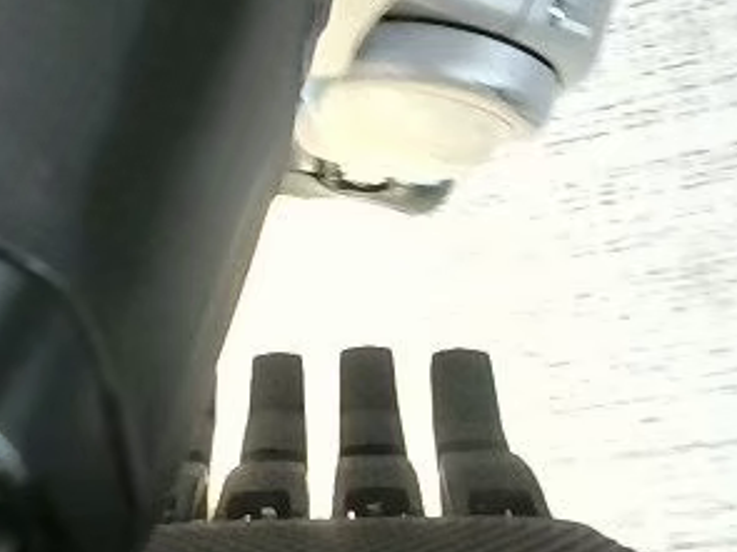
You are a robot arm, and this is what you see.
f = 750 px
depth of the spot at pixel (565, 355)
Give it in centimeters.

58.6 cm.

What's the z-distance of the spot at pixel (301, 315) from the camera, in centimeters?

60.7 cm.

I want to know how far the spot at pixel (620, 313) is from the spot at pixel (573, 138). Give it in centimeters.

13.1 cm.

